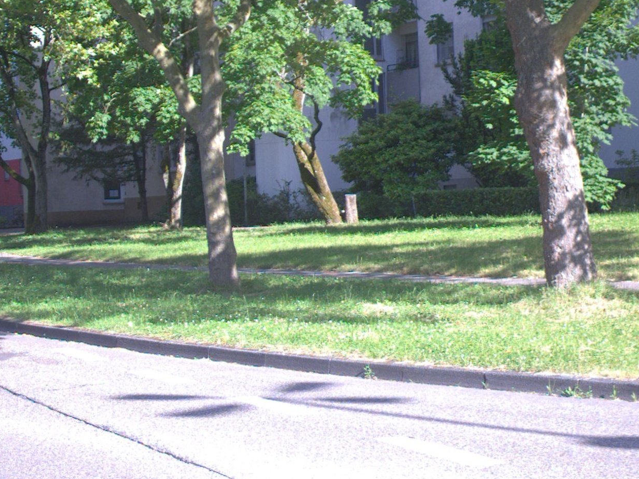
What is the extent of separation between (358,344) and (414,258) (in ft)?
50.3

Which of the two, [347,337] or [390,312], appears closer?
[347,337]

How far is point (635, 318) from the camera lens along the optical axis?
59.5 ft

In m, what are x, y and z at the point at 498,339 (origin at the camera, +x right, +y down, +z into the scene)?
(1.62, 0.90, 15.96)

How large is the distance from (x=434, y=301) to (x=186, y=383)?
6.98 meters

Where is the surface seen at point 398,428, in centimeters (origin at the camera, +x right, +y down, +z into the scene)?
(53, 126, 1190)

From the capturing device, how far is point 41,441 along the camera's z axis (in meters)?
11.7

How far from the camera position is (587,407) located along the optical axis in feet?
42.4

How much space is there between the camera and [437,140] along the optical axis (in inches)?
2085

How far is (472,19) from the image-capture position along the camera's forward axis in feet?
192

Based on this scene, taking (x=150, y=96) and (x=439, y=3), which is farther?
(x=439, y=3)

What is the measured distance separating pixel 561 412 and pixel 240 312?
819 centimetres

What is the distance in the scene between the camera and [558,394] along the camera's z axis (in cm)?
1388

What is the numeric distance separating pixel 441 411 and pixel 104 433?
246 cm

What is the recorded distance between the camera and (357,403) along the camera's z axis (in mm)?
13337

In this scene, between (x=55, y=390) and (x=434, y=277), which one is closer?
(x=55, y=390)

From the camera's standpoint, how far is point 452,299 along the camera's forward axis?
2217 cm

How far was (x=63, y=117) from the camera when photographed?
6553 centimetres

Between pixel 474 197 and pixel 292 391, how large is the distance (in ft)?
118

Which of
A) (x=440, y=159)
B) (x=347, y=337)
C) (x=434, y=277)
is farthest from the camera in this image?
(x=440, y=159)

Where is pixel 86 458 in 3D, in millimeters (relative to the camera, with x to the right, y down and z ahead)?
(-1442, 1344, 10955)

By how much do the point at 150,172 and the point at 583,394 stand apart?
6175 cm

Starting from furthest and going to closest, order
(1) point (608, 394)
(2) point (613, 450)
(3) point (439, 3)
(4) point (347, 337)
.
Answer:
(3) point (439, 3)
(4) point (347, 337)
(1) point (608, 394)
(2) point (613, 450)
